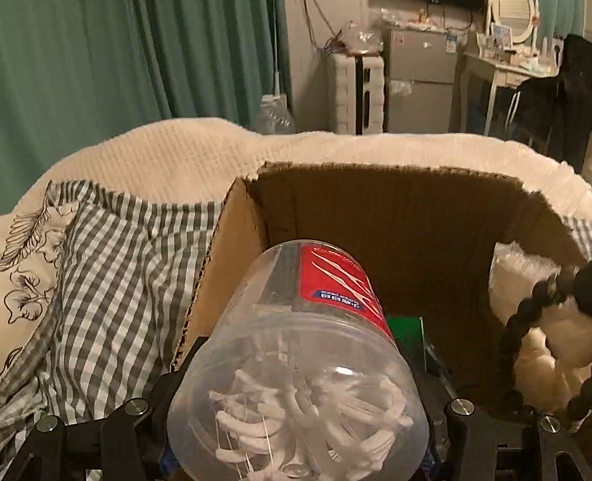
What is the Euclidean distance between the point at (43, 291) and the open cardboard box at pixel (395, 218)? Round it. 35 centimetres
What is the Euclidean distance between the point at (484, 148) and the point at (128, 355)? Round it. 64 centimetres
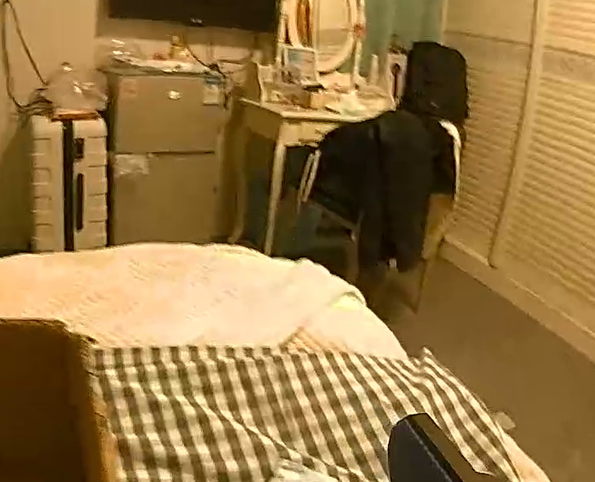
What is the Euclidean distance between the checked bed at pixel (235, 408) and the point at (502, 116)? Round it. 238 centimetres
What is the Euclidean distance between the point at (481, 321) and the point at (420, 23)? Round it. 156 centimetres
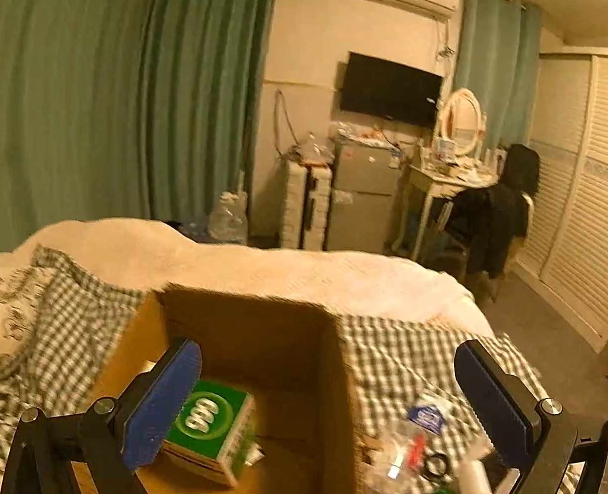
What is the Euclidean distance between the point at (367, 112) and the checked blanket at pixel (389, 351)? Round it. 195 centimetres
What is the Euclidean distance between the green box at pixel (212, 431) and the open cardboard box at pixel (239, 326)? Round it. 15 centimetres
